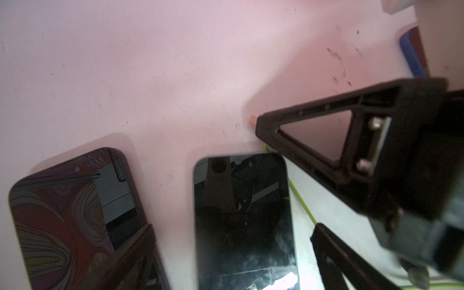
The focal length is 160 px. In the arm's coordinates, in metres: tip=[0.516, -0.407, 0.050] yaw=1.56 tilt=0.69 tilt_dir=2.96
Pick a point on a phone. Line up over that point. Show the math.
Phone: at (243, 221)
Spot straight below the gripper: (228, 222)
Error right in the image ≈ 0.011 m
Error up in the image ≈ 0.000 m
Image right, in the arm's axes = (cos(yaw), sin(yaw)) = (cos(1.56), sin(1.56)) = (0.011, 1.000)
Image up, in the arm's axes = (-sin(yaw), cos(yaw)) = (-1.000, 0.011)
Move = error right * image right + error up * image up = 0.011 * (0.011, 1.000) + 0.000 * (-1.000, 0.011) = (0.000, 0.011) m
Goal = tip + move = (0.516, -0.407) + (0.000, 0.011) = (0.516, -0.396) m
Length of the move = sqrt(0.000^2 + 0.011^2) = 0.011 m
Lined up already (within 0.02 m)? 0.011 < 0.02, so yes
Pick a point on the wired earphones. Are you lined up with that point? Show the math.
Wired earphones: at (302, 200)
Spot straight below the gripper: (228, 222)
Error right in the image ≈ 0.061 m
Error up in the image ≈ 0.014 m
Image right, in the arm's axes = (cos(yaw), sin(yaw)) = (cos(1.56), sin(1.56)) = (0.011, 1.000)
Image up, in the arm's axes = (-sin(yaw), cos(yaw)) = (-1.000, 0.011)
Move = error right * image right + error up * image up = 0.061 * (0.011, 1.000) + 0.014 * (-1.000, 0.011) = (-0.013, 0.061) m
Goal = tip + move = (0.516, -0.407) + (-0.013, 0.061) = (0.503, -0.346) m
Length of the move = sqrt((-0.013)^2 + 0.061^2) = 0.062 m
Lined up (within 0.02 m)? 0.062 >= 0.02, so no
